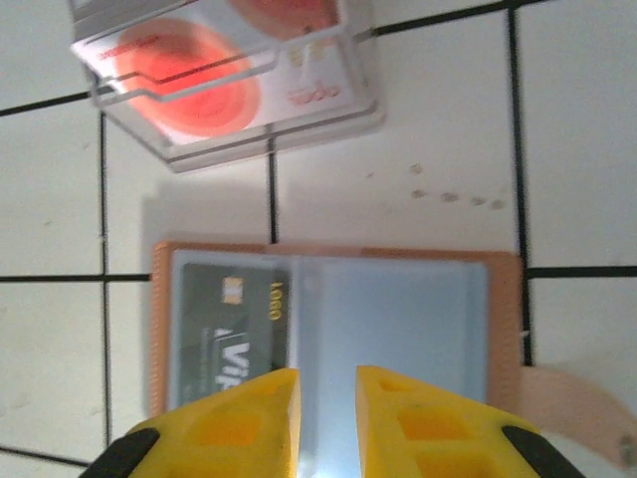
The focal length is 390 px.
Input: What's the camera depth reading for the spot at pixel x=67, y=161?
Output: 0.217 metres
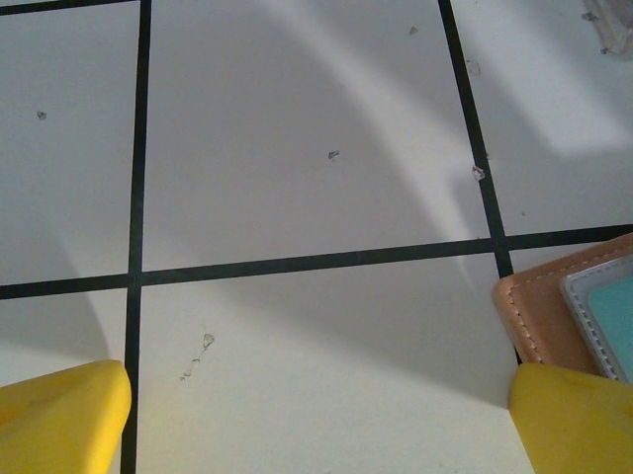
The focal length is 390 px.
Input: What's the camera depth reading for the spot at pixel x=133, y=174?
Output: 0.116 metres
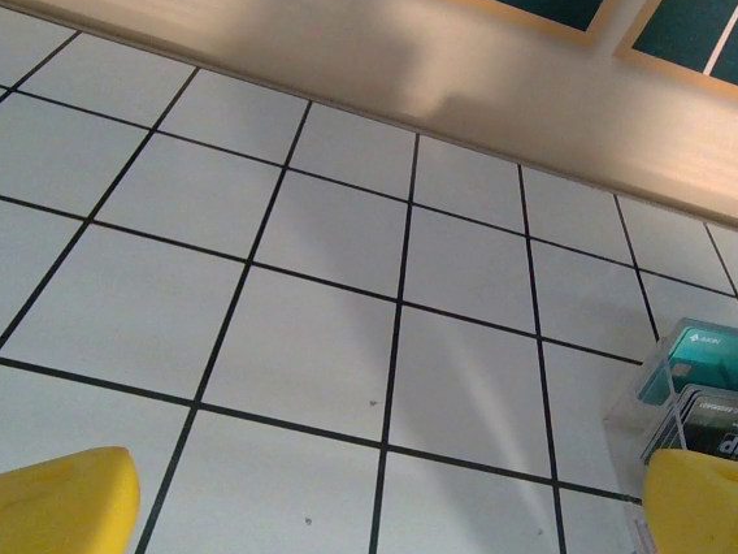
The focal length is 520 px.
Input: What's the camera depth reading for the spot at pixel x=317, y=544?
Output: 0.232 metres
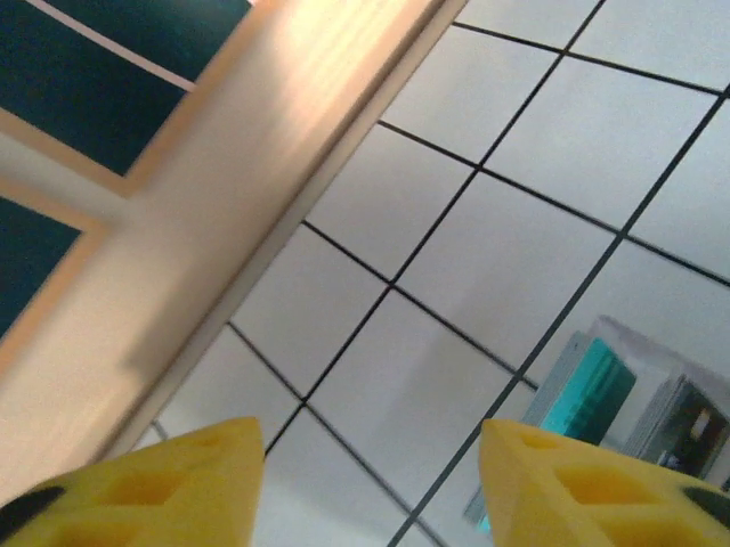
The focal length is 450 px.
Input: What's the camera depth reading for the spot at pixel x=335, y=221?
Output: 0.344 metres
